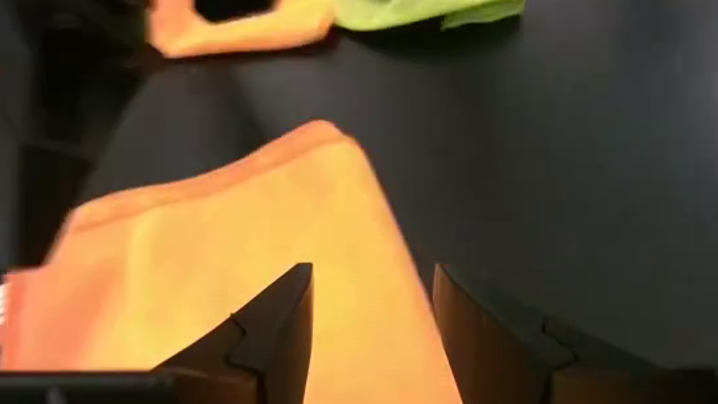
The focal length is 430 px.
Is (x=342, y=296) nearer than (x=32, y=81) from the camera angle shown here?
No

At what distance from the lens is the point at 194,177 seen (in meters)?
0.25

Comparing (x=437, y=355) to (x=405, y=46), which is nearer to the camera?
(x=437, y=355)

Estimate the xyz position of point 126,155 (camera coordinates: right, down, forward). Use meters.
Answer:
(-0.151, -0.030, 0.268)

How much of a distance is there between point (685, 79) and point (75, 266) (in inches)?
12.69

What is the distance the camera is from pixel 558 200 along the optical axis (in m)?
0.21

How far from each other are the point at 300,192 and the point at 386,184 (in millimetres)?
46

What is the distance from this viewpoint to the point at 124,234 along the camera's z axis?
21.4cm

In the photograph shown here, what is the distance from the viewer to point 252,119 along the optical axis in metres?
0.26

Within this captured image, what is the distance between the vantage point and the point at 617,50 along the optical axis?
243 mm

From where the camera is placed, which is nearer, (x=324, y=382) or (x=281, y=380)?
(x=281, y=380)

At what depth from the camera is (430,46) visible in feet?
0.88

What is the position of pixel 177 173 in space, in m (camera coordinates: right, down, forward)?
(-0.110, -0.017, 0.253)

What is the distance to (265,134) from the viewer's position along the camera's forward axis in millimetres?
256

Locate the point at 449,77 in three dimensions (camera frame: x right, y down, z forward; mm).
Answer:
(53, -73, 254)

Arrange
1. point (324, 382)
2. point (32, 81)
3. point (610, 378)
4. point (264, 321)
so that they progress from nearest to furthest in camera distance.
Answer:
point (610, 378), point (264, 321), point (32, 81), point (324, 382)

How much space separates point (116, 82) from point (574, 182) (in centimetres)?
20.0

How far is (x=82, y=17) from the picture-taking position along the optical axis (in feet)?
0.38

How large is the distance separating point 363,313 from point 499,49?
0.18 meters

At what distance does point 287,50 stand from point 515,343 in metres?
0.27

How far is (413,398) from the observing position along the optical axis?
0.536 feet

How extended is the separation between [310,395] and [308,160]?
111 millimetres

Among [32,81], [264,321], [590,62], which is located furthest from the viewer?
[590,62]
